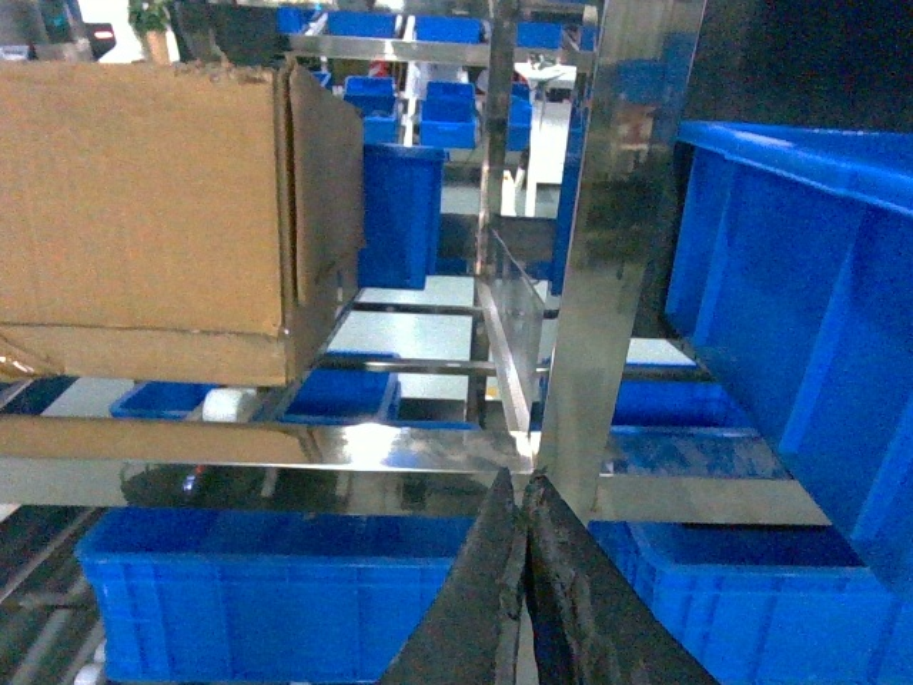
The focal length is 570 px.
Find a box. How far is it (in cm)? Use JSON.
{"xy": [173, 253], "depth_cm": 34.3}
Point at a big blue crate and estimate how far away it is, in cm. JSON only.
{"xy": [210, 595], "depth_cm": 56.3}
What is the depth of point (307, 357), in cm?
42.0
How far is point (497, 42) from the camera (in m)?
0.900
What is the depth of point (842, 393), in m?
0.285
